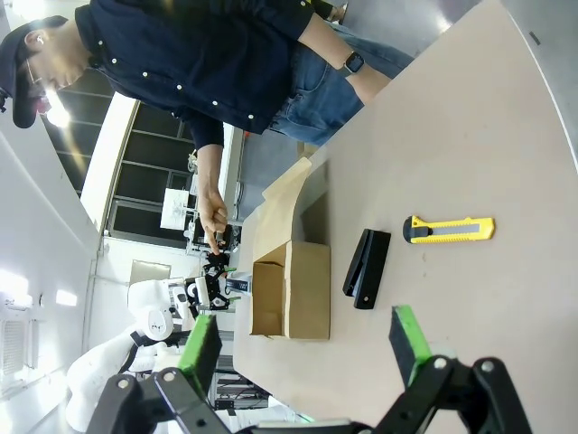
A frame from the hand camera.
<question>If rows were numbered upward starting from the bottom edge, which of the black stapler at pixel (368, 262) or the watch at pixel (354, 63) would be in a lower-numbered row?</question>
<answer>the black stapler</answer>
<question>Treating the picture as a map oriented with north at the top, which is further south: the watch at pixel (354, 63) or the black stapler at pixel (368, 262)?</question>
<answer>the black stapler</answer>
